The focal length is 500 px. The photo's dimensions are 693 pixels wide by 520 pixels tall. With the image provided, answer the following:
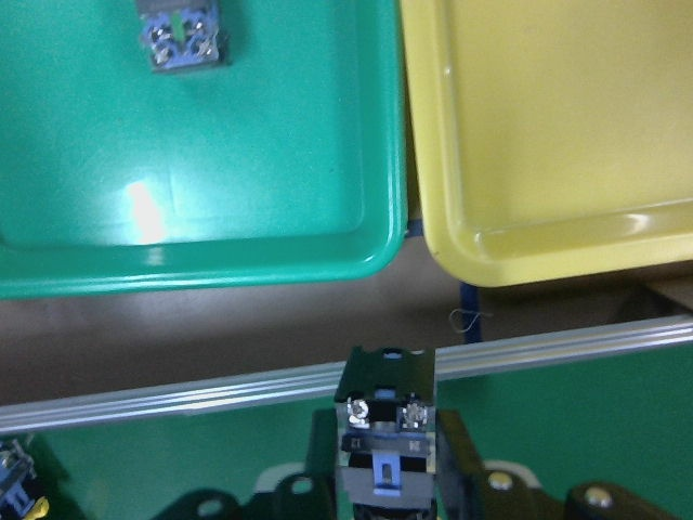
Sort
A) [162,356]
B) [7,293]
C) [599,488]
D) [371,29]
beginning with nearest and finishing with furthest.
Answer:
[599,488], [371,29], [7,293], [162,356]

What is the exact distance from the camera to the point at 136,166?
0.275 metres

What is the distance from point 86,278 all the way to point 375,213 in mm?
158

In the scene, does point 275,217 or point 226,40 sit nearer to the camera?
point 226,40

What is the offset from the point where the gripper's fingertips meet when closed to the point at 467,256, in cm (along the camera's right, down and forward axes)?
(4.9, -6.0, 9.8)

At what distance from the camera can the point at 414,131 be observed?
0.244m

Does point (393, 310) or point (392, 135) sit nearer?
point (392, 135)

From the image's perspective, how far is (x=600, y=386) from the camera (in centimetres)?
23.7

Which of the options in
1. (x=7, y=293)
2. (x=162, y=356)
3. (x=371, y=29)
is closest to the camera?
(x=371, y=29)

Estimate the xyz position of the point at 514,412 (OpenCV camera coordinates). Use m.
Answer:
(0.079, 0.073, 0.241)

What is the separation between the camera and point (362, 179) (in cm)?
27.2

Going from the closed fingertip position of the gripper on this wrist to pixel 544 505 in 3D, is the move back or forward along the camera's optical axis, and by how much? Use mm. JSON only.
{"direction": "back", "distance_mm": 51}

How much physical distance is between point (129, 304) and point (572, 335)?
0.809 ft

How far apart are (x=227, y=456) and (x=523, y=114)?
0.762ft

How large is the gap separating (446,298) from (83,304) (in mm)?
216

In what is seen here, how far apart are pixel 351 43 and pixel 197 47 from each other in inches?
2.97

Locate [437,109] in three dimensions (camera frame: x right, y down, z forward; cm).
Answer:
(4.3, -7.2, 24.0)

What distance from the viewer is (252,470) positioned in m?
0.253

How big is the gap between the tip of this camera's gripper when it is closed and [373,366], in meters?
0.024

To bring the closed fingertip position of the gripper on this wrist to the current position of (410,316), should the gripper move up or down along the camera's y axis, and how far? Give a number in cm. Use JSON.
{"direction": "up", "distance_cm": 2.4}

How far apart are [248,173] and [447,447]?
190 millimetres

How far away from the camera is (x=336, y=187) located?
0.277 meters

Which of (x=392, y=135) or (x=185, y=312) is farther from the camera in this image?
(x=185, y=312)

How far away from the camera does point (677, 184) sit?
275mm

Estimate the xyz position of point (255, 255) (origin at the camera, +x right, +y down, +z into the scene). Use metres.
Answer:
(-0.051, -0.003, 0.276)

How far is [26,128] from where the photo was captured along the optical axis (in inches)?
10.63

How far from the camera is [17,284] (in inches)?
10.62
